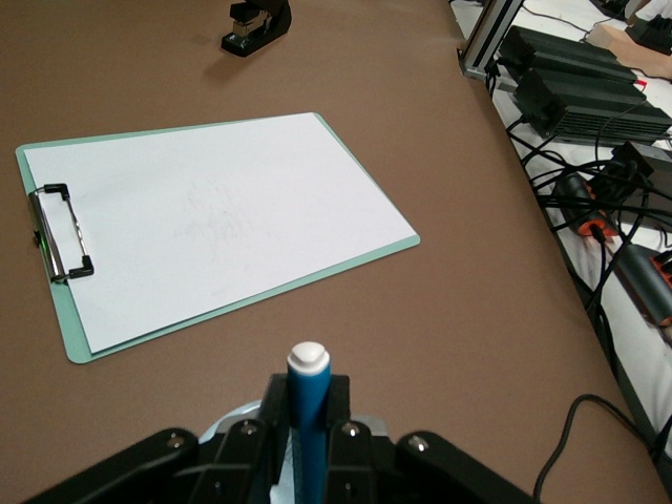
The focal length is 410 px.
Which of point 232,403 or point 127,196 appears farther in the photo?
point 127,196

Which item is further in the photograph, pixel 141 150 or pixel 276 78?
pixel 276 78

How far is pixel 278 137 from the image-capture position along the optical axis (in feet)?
1.488

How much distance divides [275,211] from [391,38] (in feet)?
1.666

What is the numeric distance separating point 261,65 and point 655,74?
1.050 metres

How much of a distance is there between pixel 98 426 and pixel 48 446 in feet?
0.080

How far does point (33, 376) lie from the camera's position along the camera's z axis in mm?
246

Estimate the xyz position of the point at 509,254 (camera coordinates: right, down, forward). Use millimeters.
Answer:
(185, 1, 437)

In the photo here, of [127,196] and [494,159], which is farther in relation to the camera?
[494,159]

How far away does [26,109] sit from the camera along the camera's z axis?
382 millimetres

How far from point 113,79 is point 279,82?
0.194m

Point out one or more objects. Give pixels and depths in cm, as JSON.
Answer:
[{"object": "blue marker", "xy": [310, 412], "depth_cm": 14.2}]

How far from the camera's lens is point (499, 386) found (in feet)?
1.083

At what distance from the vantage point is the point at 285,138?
45.7 centimetres

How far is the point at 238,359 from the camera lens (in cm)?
28.7

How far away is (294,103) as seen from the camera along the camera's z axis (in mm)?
507

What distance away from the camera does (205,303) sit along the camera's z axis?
303 millimetres

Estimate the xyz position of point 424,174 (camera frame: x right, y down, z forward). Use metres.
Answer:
(0.103, -0.095, 0.485)
